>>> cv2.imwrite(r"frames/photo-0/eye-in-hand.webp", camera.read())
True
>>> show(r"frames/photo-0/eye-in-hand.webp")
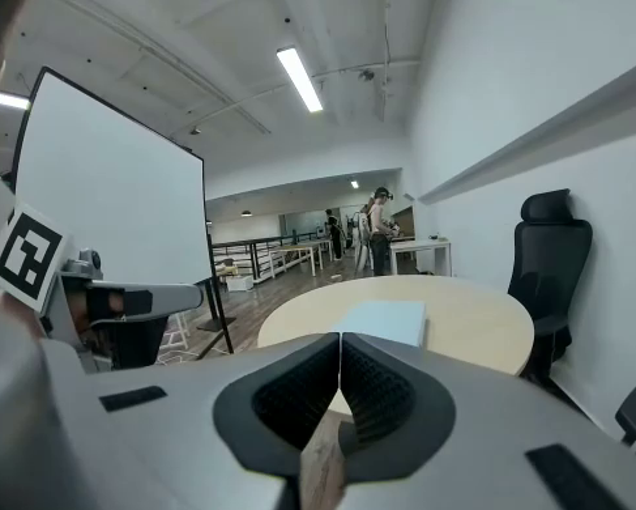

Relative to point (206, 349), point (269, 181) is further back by 2.87 m.
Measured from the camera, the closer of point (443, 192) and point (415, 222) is point (443, 192).
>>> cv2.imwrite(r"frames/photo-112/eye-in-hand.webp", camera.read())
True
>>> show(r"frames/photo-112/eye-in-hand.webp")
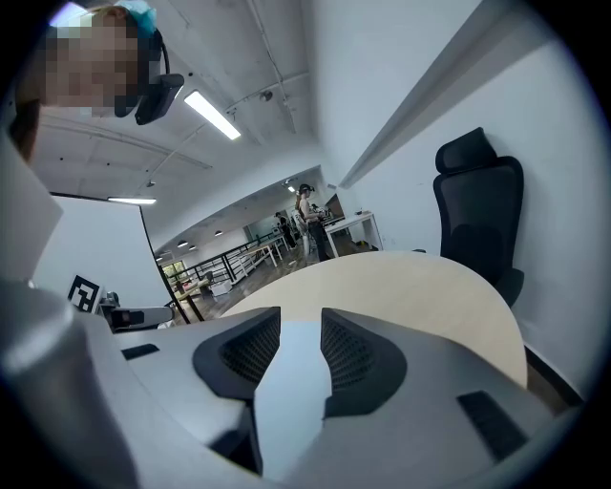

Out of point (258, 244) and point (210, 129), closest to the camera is point (210, 129).
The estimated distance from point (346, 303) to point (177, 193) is 5.54 m.
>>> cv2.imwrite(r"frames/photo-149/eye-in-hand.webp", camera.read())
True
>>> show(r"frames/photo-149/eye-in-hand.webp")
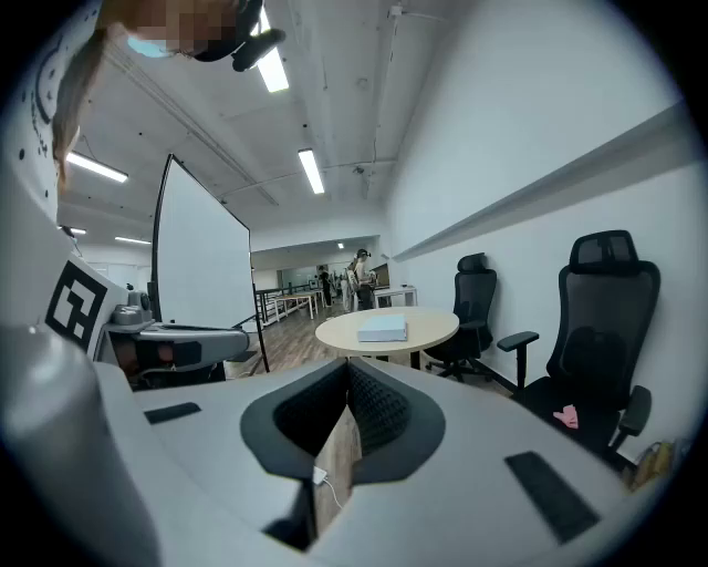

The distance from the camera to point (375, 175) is 3.08 m.
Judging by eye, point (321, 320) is 4.51 m from the camera.
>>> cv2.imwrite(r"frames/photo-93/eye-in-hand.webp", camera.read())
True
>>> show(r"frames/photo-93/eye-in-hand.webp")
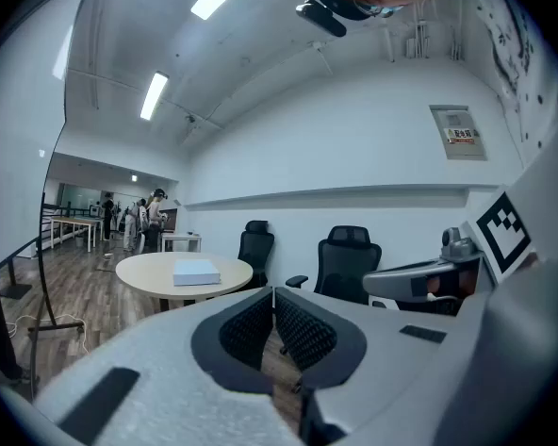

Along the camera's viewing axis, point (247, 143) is 1.96 m out.
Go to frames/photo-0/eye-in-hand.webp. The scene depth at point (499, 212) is 1.12 m.
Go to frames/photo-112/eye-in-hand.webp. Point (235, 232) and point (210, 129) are 3.17 m apart.
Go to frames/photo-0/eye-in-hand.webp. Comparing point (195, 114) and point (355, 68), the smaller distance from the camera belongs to point (355, 68).
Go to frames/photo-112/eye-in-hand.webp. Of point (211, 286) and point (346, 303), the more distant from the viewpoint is point (211, 286).
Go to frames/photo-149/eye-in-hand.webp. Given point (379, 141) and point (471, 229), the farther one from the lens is point (379, 141).
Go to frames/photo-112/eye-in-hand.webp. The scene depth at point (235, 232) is 4.64 m.
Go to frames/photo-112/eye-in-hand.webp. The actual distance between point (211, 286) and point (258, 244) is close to 2.01 m.
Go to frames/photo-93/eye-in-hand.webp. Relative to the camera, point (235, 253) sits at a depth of 2.09 m.
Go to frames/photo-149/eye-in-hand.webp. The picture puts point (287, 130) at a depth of 2.03 m.
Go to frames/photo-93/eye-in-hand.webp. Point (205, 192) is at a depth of 2.56 m.
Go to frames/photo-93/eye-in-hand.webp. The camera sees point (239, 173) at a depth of 1.98 m.
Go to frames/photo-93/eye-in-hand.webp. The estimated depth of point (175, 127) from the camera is 2.56 m.
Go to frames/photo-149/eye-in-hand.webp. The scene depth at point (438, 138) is 1.28 m.
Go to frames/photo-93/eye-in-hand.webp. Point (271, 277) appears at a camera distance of 1.66 m.
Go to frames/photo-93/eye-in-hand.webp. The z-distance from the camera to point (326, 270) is 1.17 m.
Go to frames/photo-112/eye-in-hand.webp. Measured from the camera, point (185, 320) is 0.97 m away.
